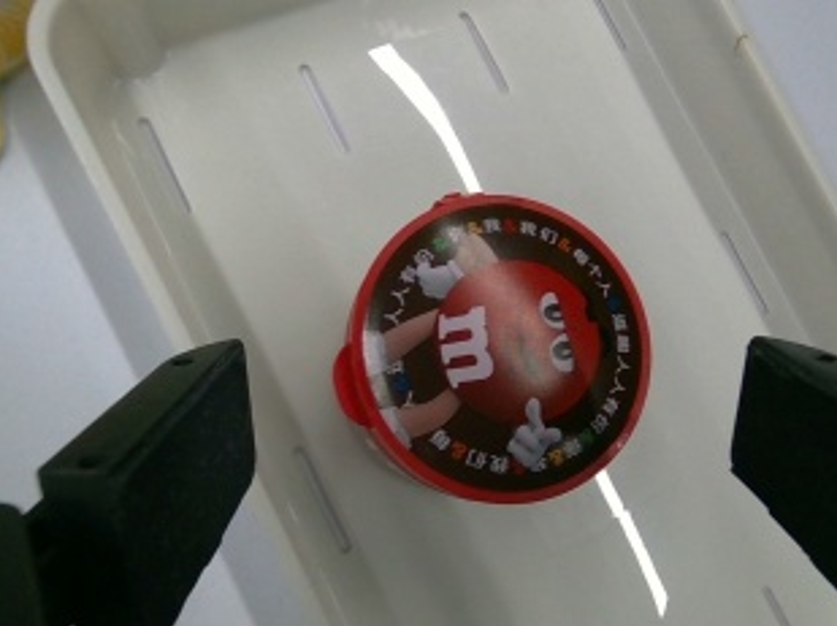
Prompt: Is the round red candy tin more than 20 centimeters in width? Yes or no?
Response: no

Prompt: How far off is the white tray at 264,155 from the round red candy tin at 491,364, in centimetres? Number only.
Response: 12.1

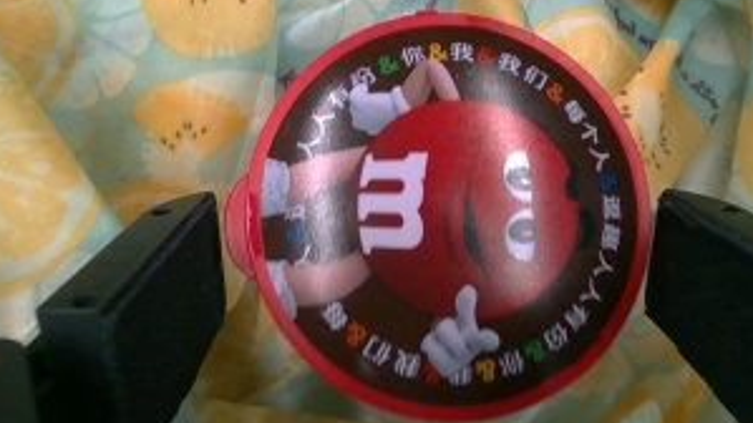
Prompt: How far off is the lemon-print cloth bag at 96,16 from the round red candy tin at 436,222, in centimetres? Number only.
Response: 11.3

